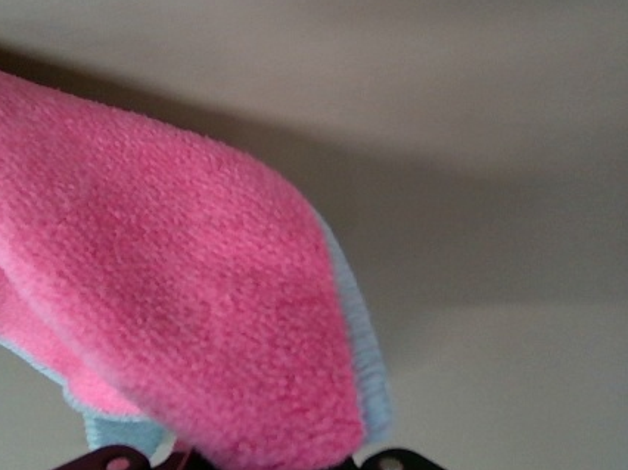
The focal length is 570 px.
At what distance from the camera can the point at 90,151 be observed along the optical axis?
0.483 ft

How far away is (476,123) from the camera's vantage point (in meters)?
0.17

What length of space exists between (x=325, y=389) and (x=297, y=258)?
0.03 meters

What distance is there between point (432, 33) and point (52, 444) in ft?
0.81

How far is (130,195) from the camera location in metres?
0.14

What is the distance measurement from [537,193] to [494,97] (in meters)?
0.04

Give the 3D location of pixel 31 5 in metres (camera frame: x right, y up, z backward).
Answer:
(-0.081, 0.066, -0.159)

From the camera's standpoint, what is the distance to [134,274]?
135mm

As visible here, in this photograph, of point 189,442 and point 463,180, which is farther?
point 463,180

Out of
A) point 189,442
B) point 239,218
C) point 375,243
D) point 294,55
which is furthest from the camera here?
point 375,243

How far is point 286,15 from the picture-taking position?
155 millimetres

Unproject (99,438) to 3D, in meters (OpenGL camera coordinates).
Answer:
(-0.074, -0.070, -0.202)

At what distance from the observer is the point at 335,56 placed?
6.34 inches

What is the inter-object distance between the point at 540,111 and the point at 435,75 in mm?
33

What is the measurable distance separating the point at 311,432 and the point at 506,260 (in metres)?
0.11

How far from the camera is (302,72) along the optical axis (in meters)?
0.16

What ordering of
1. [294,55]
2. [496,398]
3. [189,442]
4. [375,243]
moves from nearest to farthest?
[189,442] → [294,55] → [375,243] → [496,398]

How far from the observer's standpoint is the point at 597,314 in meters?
0.21

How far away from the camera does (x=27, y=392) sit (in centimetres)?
25.3

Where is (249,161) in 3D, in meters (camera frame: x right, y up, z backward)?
(-0.017, 0.020, -0.154)

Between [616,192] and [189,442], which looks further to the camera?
[616,192]

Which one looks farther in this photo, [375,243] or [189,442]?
[375,243]

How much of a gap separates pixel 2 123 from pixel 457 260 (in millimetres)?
145
